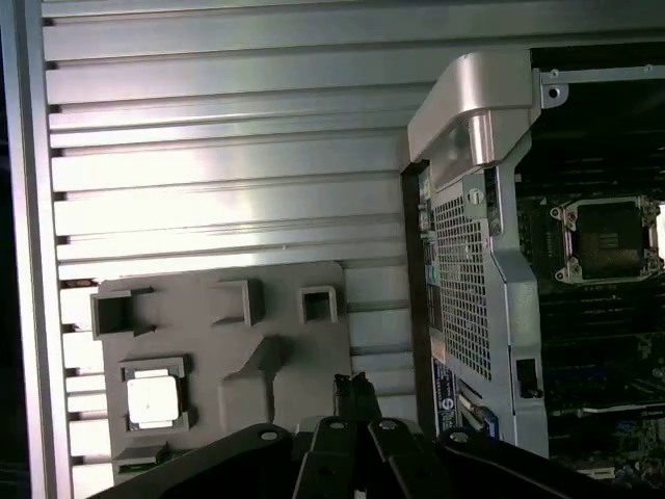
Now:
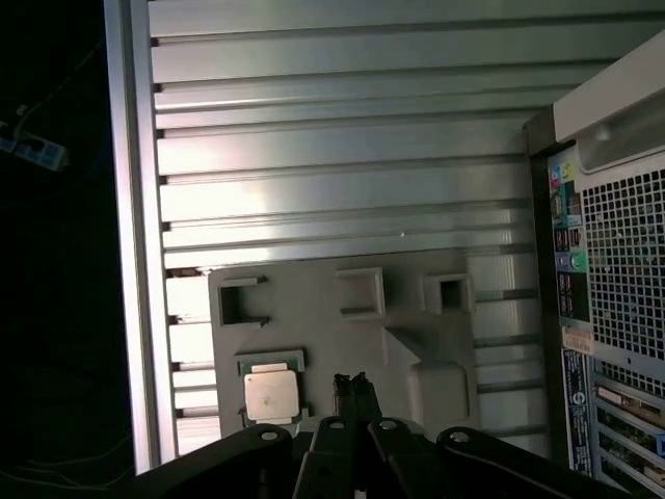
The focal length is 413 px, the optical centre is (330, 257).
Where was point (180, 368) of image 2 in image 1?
[77, 373]
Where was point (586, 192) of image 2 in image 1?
[436, 210]
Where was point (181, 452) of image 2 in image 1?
[73, 454]
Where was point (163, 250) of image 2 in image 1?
[58, 262]
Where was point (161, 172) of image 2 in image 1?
[56, 188]
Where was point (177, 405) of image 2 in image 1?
[70, 409]
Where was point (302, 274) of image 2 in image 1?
[187, 286]
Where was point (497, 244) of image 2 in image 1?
[377, 257]
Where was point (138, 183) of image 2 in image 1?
[34, 199]
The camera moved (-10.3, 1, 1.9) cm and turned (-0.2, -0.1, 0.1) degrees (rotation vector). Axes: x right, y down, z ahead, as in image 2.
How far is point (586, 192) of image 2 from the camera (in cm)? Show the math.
Same point in image 1: (436, 210)
Lens distortion: small
Corrected for the turn = (436, 210) rotated by (0.2, 0.1, -0.1) degrees = (437, 208)
Disparity in x = 437 - 586 = -149 px
Pixels from centre = 437 - 330 = 107 px
Depth = (focal length · move right - pixels from centre · move ahead) / disparity = (413 · (-10.3) - 107 · 1.9) / (-149) = (-4253.9 - 203.3) / (-149) = -4457.2 / (-149) = 29.9 cm
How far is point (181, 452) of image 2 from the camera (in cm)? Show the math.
Same point in image 1: (73, 454)
Lens distortion: small
Corrected for the turn = (73, 454) rotated by (0.2, 0.1, -0.1) degrees = (75, 452)
Disparity in x = 75 - 181 = -106 px
Pixels from centre = 75 - 330 = -255 px
Depth = (focal length · move right - pixels from centre · move ahead) / disparity = (413 · (-10.3) - (-255) · 1.9) / (-106) = (-4253.9 - (-484.5)) / (-106) = -3769.4 / (-106) = 35.6 cm
